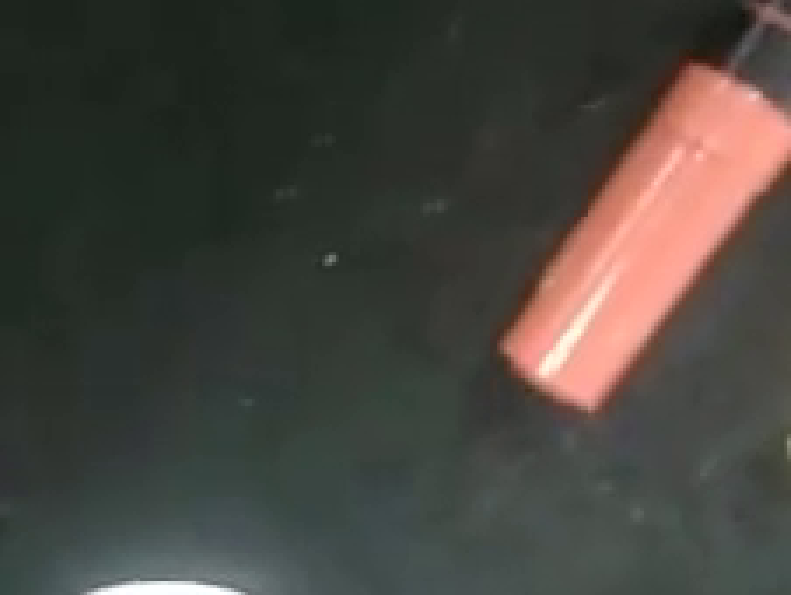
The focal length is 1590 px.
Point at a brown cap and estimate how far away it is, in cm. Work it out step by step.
Location: (722, 141)
Endpoints: (546, 389), (754, 91)
Span in the image = √((754 − 546)² + (389 − 91)²) = 363 px
True span ≈ 2.6 cm
Distance = focal length × true span ÷ span in the image = 1590 × 2.6 ÷ 363 = 11.4 cm
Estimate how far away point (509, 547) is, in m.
0.135
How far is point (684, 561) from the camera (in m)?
0.137
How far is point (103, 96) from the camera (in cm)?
12.0
